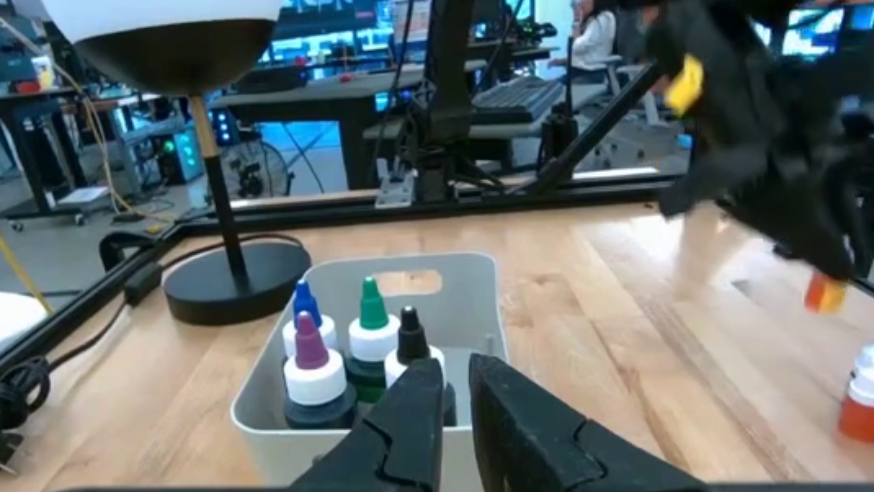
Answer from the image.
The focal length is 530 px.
How far is the small bottle located at [871, 393] from where the fingertips are? Answer in cm. -> ~31.1 cm
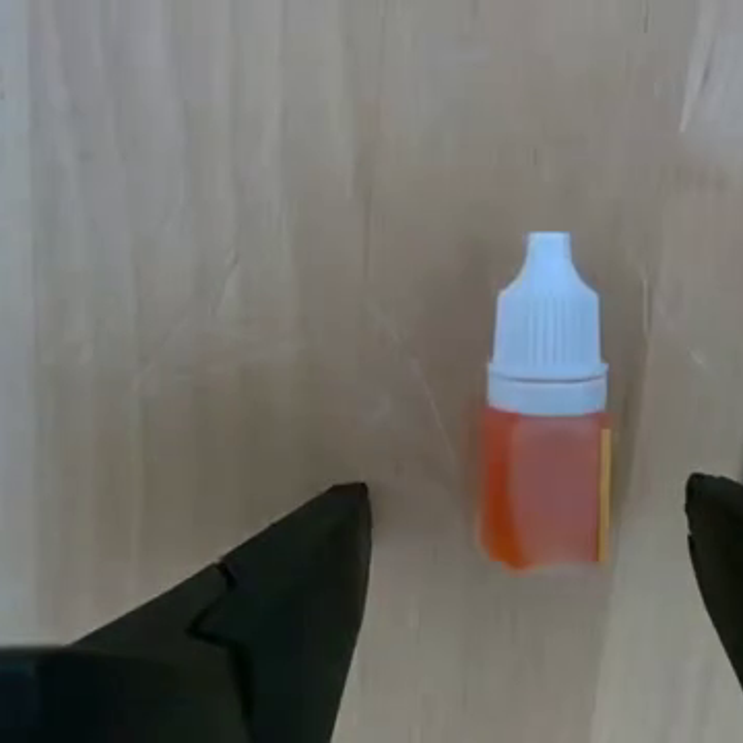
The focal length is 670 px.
How far is the small bottle located at [545, 432] from where the fingertips are? Answer in cm. -> ~1.8 cm
